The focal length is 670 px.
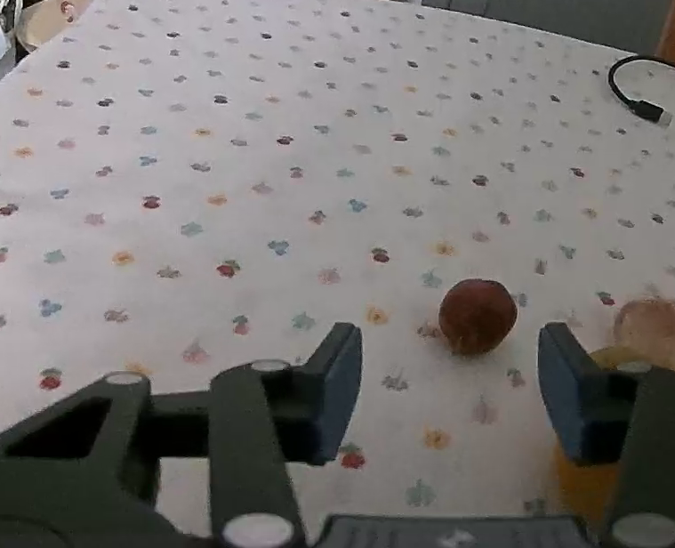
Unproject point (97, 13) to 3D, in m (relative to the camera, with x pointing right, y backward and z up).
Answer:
(-0.148, -0.355, 0.147)

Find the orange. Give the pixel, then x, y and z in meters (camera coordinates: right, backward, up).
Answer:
(582, 482), at (0.060, -0.154, -0.055)

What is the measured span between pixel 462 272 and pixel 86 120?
0.570 ft

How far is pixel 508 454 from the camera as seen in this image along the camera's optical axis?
7.15 inches

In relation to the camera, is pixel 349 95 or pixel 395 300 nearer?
pixel 395 300

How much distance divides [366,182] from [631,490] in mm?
215

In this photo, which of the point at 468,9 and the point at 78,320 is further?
the point at 468,9

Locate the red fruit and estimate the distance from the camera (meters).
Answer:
[476, 314], 0.200 meters

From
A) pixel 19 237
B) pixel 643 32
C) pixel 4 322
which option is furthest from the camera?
pixel 643 32

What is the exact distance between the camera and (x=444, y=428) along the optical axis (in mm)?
186

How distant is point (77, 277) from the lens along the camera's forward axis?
0.207m

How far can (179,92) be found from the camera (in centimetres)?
30.3

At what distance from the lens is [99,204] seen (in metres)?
0.234

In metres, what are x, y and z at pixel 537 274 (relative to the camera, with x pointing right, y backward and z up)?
(0.075, -0.243, -0.001)

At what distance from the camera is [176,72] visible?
0.318 meters

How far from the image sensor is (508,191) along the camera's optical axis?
0.926 feet

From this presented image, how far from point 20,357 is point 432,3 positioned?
5.076 feet

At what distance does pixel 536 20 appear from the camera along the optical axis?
4.999ft

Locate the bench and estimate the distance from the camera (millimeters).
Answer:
[193,158], 266 millimeters

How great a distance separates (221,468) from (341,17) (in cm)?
37.7
